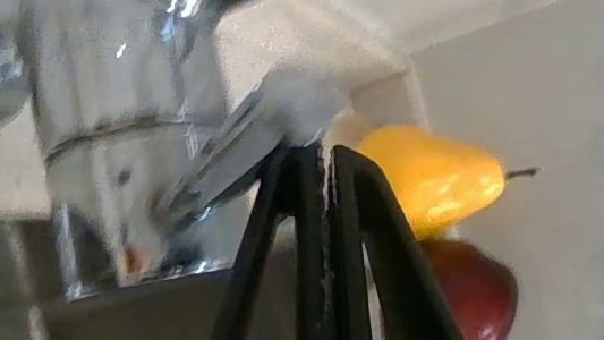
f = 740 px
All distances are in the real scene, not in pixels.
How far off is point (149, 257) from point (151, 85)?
39 millimeters.
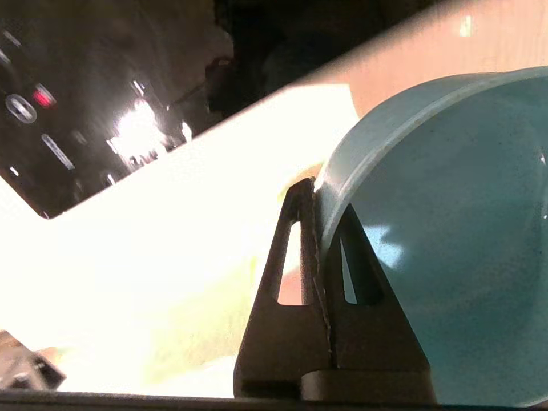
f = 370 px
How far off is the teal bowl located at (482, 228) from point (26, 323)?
345 millimeters.
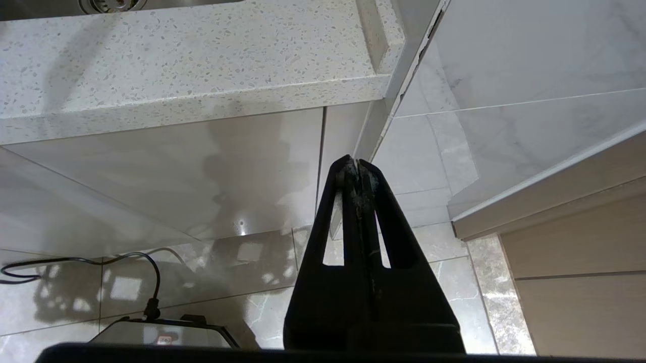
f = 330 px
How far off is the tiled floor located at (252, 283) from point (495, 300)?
794 millimeters.
